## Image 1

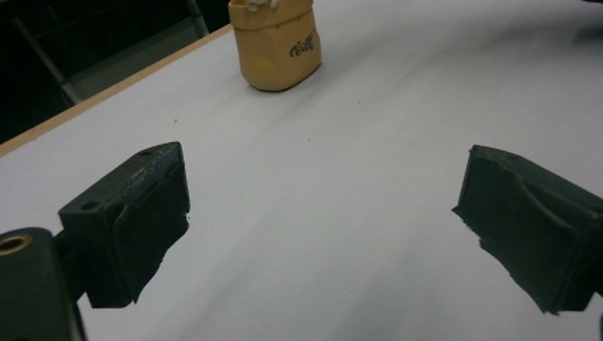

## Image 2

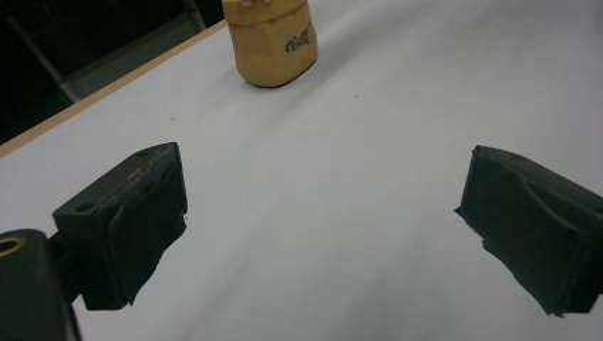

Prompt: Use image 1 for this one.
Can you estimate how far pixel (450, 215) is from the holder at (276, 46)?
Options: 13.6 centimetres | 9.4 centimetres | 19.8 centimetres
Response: 19.8 centimetres

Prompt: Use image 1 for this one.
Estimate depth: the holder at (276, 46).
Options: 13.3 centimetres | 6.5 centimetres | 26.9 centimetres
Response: 26.9 centimetres

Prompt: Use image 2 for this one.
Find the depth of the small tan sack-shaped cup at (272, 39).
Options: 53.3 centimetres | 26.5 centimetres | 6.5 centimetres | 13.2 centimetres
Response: 26.5 centimetres

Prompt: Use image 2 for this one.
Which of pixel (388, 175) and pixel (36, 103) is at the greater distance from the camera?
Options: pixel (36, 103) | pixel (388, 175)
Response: pixel (36, 103)

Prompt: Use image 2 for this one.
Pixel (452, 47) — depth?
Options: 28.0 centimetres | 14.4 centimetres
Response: 28.0 centimetres

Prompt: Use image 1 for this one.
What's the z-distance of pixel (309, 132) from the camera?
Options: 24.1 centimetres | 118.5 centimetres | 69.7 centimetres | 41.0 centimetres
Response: 24.1 centimetres

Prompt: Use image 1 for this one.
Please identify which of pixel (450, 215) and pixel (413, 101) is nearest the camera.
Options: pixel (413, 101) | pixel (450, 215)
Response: pixel (450, 215)

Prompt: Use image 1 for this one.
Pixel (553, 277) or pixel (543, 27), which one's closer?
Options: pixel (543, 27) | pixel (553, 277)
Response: pixel (553, 277)

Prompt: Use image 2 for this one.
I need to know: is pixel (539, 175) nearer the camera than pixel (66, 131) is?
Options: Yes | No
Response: Yes

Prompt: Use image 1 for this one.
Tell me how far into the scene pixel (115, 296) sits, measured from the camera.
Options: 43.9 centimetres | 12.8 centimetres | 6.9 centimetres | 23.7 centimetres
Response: 6.9 centimetres

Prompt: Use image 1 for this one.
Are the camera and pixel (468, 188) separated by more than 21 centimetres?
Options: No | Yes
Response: No

